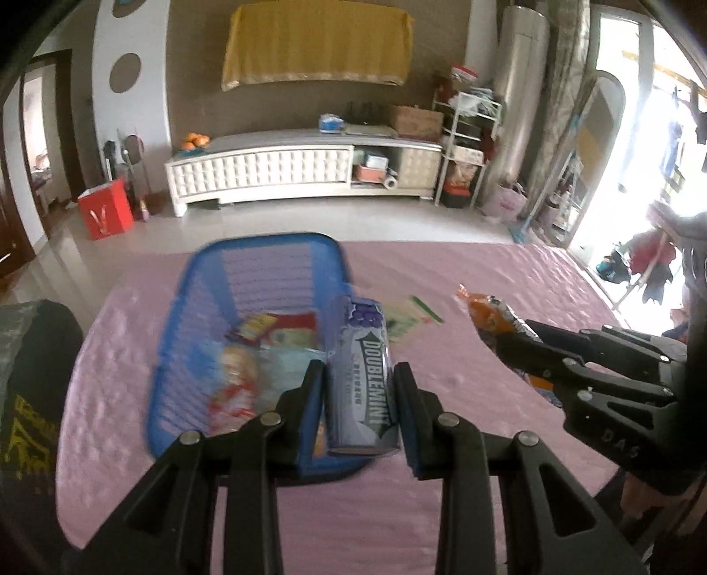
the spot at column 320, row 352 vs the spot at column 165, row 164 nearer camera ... The spot at column 320, row 352.
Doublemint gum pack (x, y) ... column 363, row 376
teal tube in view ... False.
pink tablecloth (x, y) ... column 412, row 520
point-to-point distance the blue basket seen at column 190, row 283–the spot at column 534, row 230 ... 2.09 meters.
